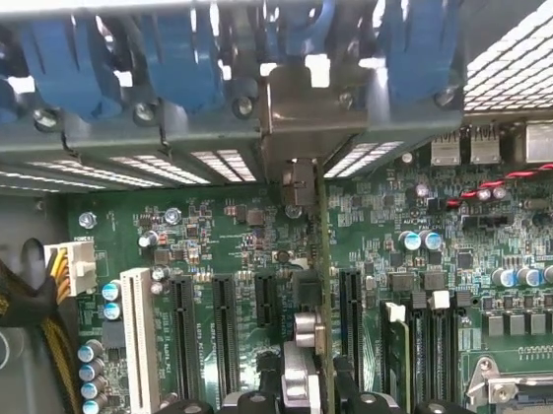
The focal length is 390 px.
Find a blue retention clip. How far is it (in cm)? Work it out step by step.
Location: (179, 53)
Opposite edges: (147, 68), (215, 54)
Apparent span = √((215 − 147)² + (68 − 54)²) = 69 px
Physical span ≈ 1.2 cm
Distance = focal length × physical span ÷ apparent span = 390 × 1.2 ÷ 69 = 6.8 cm
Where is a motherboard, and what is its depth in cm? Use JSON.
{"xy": [214, 237], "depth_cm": 18.8}
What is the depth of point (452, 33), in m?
0.06
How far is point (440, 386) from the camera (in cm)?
19.2
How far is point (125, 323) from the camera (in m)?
0.18
